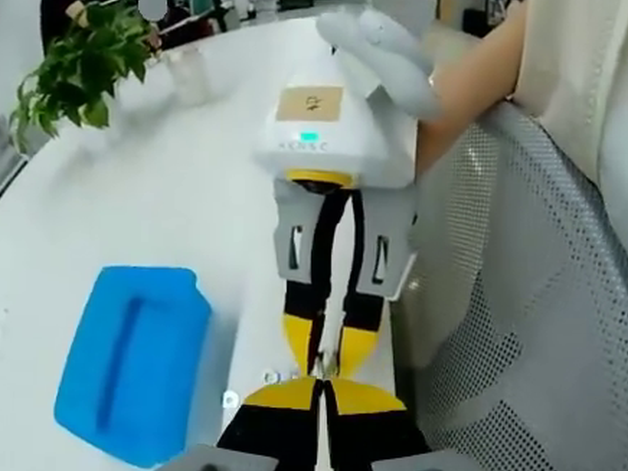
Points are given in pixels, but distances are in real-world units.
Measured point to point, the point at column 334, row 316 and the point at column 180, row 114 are 23.0 inches apart.
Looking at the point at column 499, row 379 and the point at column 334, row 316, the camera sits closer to the point at column 499, row 379.
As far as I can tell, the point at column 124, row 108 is 29.5 inches from the camera.
